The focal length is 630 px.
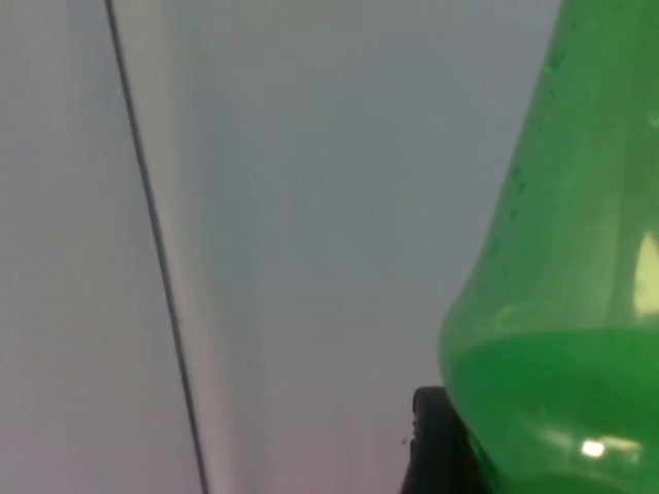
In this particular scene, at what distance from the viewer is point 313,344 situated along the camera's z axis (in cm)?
28.4

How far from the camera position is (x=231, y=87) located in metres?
0.244

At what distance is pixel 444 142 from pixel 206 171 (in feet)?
0.396

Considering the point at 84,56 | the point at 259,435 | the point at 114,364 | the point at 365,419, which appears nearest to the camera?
the point at 84,56

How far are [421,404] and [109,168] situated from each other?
16.1 centimetres

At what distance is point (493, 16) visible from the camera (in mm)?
306

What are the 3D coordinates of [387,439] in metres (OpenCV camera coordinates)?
(0.027, 0.091, 0.317)

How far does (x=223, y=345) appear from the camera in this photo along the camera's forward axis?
0.261 meters

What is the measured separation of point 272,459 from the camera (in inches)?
11.13

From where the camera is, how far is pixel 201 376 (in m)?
0.258

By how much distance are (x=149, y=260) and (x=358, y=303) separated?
0.100 m

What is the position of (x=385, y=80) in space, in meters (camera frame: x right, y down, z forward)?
(0.023, -0.079, 0.281)

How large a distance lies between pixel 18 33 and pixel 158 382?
0.132 meters

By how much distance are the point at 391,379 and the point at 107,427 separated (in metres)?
0.135

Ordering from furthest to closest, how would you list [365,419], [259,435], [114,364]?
[365,419], [259,435], [114,364]

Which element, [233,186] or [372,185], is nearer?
[233,186]

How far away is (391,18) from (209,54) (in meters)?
0.087

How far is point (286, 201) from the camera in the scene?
0.868ft

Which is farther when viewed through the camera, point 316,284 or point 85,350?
point 316,284

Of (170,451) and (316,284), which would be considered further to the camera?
(316,284)

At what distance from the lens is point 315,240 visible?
27.5cm

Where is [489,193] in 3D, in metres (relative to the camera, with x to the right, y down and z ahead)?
(0.080, -0.033, 0.325)

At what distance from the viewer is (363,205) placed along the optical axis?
0.937 feet
